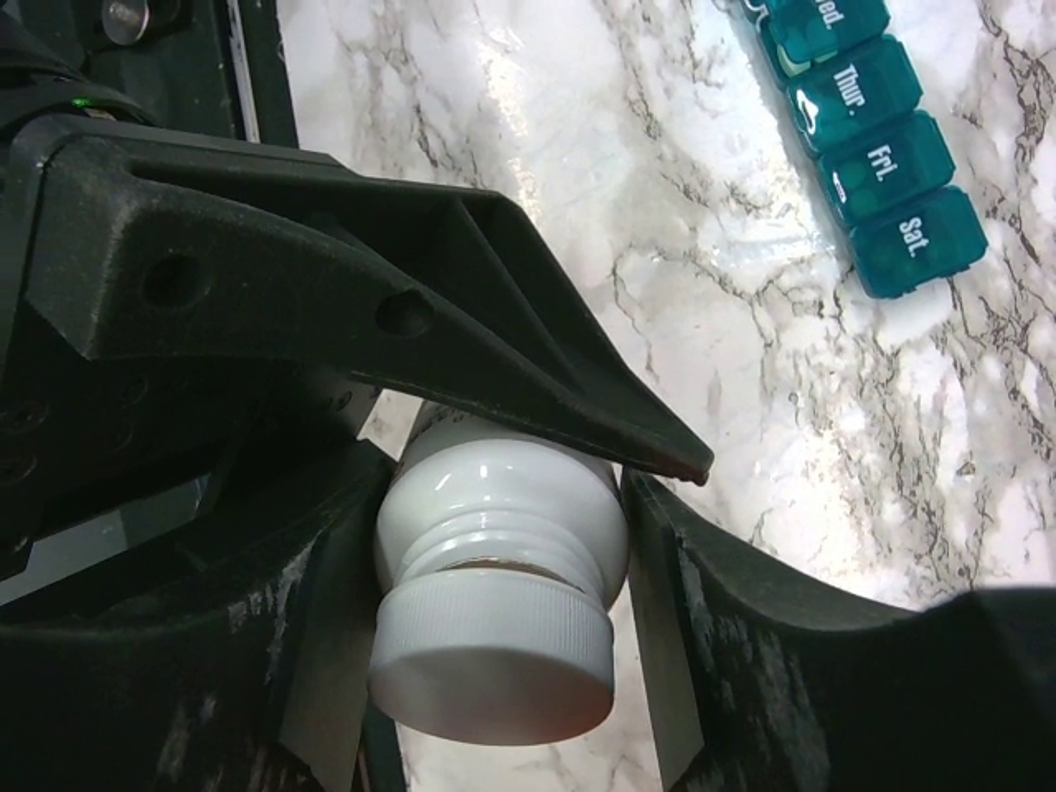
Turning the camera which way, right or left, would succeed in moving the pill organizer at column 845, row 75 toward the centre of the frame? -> right
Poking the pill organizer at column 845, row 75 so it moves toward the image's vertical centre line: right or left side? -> right
